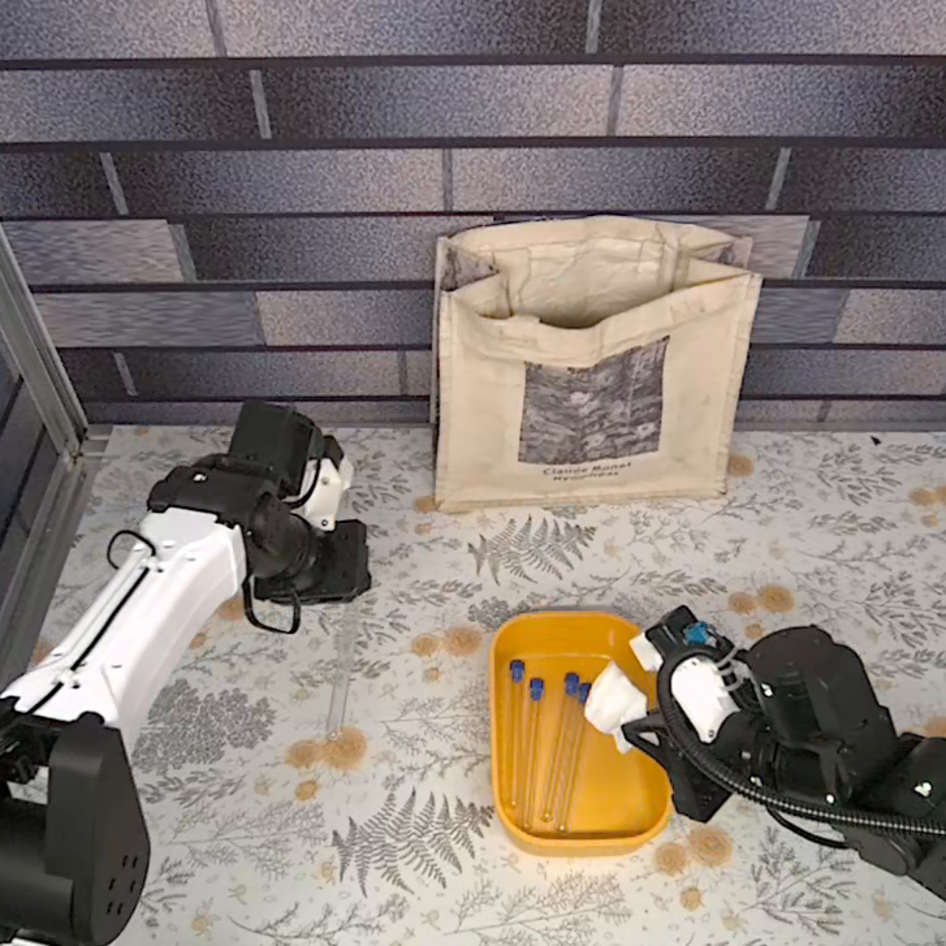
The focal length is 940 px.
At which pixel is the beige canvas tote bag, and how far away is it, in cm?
(574, 359), 94.9 cm
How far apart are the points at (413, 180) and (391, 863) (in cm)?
69.6
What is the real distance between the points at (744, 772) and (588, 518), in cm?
52.4
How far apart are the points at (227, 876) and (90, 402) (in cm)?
66.9
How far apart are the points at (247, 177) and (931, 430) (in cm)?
91.9
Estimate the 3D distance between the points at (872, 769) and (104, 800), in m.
0.455
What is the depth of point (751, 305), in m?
0.982
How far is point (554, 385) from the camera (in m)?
0.988
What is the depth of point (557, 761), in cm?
93.3
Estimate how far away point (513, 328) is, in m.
0.927
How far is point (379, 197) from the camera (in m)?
1.024
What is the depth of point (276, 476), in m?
0.700
